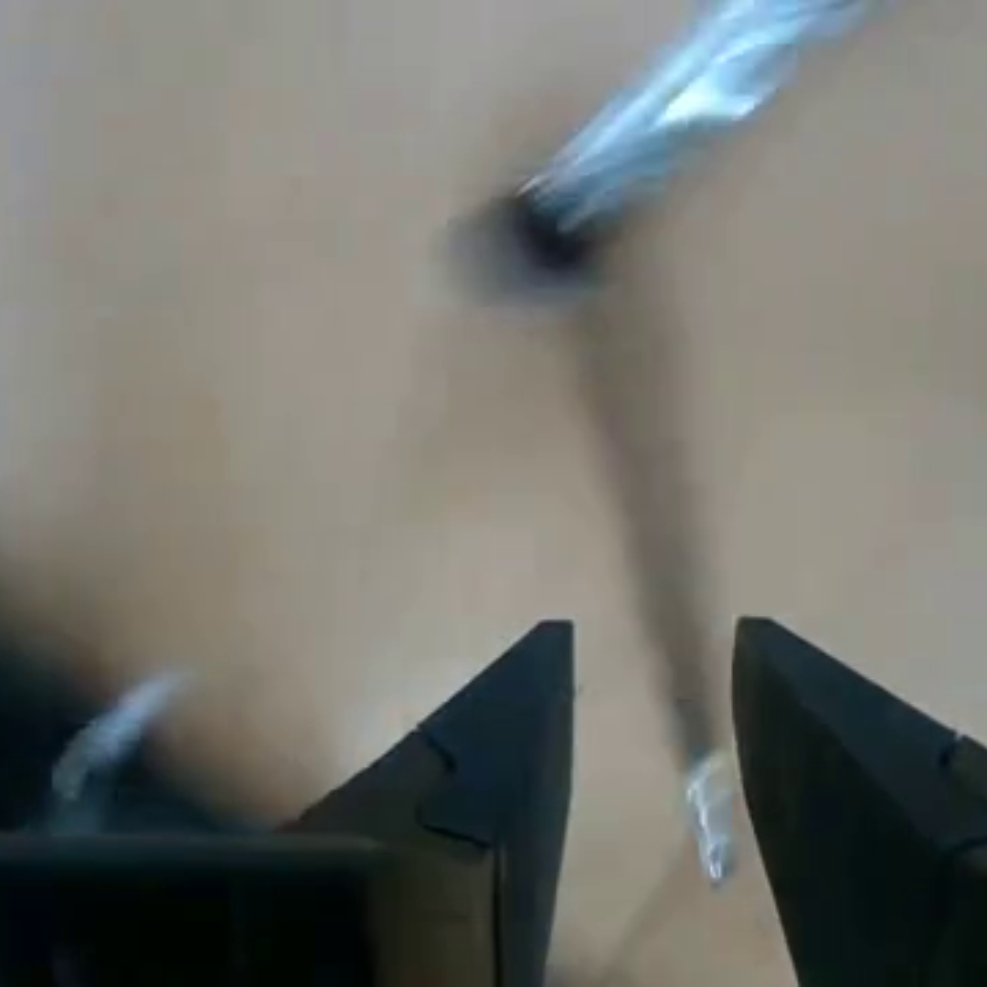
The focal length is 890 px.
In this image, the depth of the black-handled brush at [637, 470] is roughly nineteen centimetres.
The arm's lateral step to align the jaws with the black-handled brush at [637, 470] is one centimetre right.
